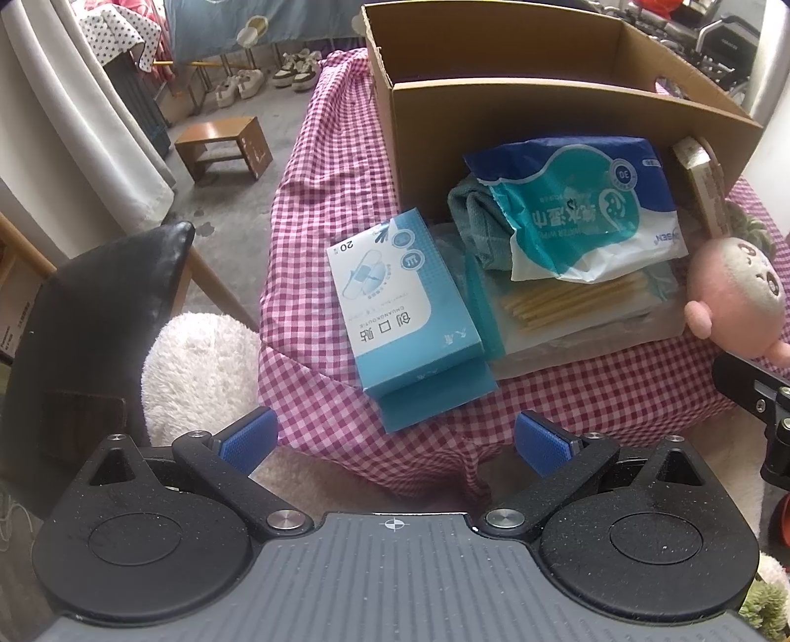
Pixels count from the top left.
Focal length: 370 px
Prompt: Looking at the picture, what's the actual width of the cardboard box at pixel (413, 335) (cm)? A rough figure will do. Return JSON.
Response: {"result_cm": 7}

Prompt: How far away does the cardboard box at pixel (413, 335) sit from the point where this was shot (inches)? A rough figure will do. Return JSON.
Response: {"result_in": 8}

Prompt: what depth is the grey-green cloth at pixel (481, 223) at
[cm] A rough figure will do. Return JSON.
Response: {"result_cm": 20}

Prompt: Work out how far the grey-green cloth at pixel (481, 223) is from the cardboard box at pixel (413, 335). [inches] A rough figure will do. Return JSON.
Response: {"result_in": 3}

